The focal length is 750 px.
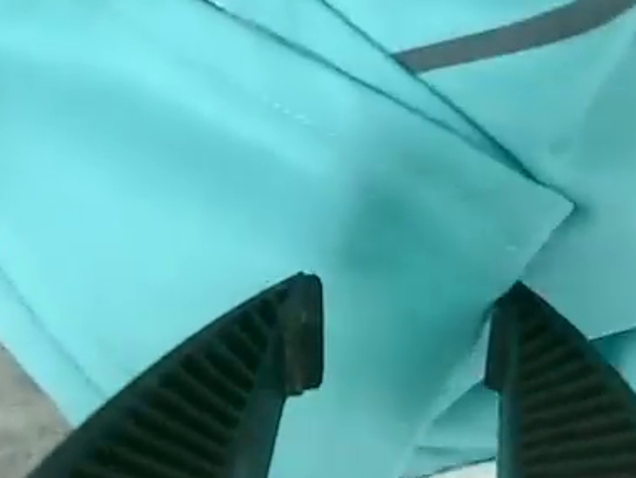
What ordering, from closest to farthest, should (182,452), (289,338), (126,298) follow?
(182,452)
(289,338)
(126,298)

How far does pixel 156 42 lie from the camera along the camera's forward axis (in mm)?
124

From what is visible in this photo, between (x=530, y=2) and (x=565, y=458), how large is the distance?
6.3cm

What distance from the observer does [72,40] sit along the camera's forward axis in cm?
12.5

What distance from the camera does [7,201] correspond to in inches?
5.36

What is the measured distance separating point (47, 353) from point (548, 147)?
10.0 cm

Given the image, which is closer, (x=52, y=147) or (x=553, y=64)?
(x=553, y=64)

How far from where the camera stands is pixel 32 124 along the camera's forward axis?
0.131m

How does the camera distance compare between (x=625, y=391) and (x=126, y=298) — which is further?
(x=126, y=298)

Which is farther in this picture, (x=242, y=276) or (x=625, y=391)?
(x=242, y=276)

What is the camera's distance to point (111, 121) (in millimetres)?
130

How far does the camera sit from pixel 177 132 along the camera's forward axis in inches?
5.08

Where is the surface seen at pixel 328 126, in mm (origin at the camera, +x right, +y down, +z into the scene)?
(2, -19, 125)

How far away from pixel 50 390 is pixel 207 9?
0.081m

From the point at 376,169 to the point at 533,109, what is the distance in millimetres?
28

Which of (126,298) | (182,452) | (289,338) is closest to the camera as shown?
(182,452)

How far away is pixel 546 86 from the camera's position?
0.368 ft

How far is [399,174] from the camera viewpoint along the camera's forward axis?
125mm

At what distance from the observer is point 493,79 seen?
114 mm

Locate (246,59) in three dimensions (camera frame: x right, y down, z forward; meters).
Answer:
(-0.012, -0.030, 0.124)

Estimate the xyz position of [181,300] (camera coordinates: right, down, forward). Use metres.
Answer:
(-0.025, 0.011, 0.141)
